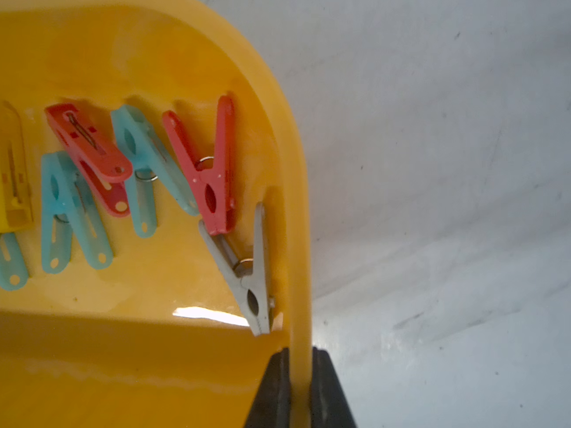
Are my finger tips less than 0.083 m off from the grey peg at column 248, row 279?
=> yes
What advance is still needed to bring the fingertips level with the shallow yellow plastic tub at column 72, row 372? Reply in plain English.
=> 0.03 m or so.
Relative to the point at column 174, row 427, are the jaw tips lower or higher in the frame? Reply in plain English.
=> The jaw tips are higher in the frame.
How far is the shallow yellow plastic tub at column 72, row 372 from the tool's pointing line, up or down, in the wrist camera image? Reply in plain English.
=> 0.05 m down in the wrist view.
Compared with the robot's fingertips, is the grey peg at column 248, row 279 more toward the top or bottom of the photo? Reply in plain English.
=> The grey peg at column 248, row 279 is closer to the top edge than the robot's fingertips.
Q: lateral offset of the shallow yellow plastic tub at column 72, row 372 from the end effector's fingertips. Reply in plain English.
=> 0.11 m left or so.
